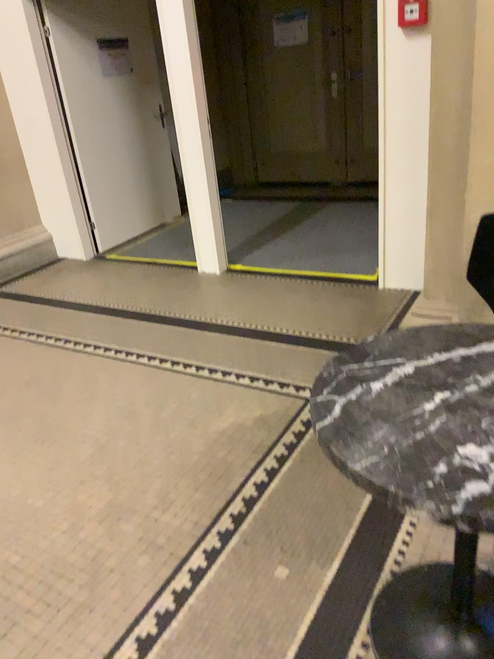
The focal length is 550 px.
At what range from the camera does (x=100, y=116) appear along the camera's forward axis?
15.2ft

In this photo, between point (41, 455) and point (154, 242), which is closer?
point (41, 455)

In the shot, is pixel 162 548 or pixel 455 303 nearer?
pixel 162 548

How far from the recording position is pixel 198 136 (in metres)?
3.71

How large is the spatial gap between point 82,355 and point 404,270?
1.95 metres

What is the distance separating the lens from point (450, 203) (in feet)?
7.35

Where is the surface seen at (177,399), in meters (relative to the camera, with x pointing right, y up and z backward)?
(-0.31, -0.35, -2.51)

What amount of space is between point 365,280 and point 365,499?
1.90 m

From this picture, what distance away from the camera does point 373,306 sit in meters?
3.15

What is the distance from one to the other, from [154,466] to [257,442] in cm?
41

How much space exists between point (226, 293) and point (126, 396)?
1226mm

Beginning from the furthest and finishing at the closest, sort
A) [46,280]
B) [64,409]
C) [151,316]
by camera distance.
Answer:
[46,280], [151,316], [64,409]

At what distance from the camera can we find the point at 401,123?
295 cm

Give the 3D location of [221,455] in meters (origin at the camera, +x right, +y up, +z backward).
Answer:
(-0.09, -0.51, -2.10)

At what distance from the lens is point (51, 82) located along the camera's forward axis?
4.21 m

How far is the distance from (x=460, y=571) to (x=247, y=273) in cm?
268

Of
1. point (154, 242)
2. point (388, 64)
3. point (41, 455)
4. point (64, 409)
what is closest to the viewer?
point (41, 455)

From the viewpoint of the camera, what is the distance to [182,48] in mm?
3465

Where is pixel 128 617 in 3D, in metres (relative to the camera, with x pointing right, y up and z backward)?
(-0.32, -0.81, -1.50)

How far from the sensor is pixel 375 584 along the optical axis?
1.51 metres

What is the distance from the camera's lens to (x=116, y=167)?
16.0ft

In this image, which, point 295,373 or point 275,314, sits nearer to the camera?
point 295,373

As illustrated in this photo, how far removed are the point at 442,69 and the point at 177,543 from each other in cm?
190
